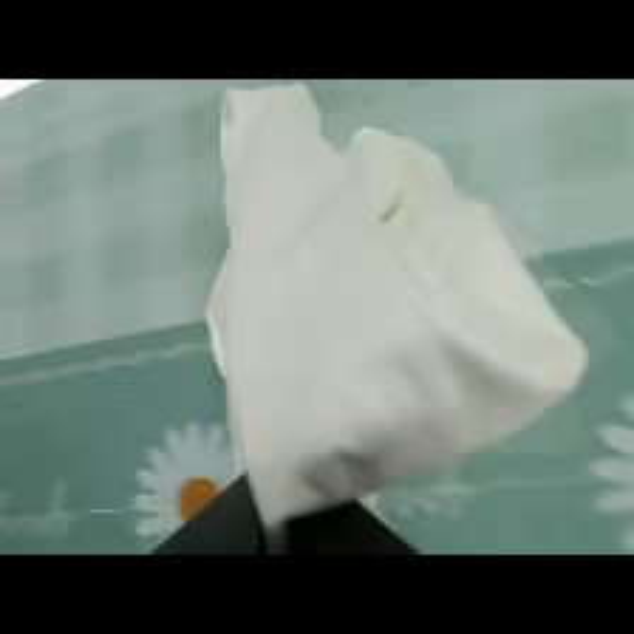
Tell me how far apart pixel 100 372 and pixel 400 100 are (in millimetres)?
288

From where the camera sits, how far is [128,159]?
489mm

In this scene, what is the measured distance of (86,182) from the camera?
0.508m

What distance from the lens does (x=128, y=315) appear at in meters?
0.489

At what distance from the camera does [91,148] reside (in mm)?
505

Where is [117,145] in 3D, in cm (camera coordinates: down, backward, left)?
(-15.7, -49.3, 12.0)

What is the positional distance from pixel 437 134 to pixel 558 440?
19.0 cm

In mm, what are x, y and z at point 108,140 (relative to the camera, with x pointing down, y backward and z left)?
(-162, -497, 127)

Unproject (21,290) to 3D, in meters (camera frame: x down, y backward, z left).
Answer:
(-0.051, -0.537, 0.210)

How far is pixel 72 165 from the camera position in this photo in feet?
1.686

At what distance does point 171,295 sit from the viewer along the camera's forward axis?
1.550 feet

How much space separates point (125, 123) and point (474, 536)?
378mm

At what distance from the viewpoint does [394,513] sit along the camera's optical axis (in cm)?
40.5

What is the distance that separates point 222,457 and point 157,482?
61 mm

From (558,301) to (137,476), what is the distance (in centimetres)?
30.9

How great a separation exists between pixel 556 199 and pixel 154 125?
0.284 meters

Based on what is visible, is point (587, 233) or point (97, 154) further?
point (97, 154)

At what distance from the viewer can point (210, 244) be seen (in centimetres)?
45.7

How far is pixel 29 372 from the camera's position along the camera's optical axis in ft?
1.743

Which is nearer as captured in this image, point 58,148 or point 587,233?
point 587,233

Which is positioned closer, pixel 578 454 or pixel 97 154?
pixel 578 454
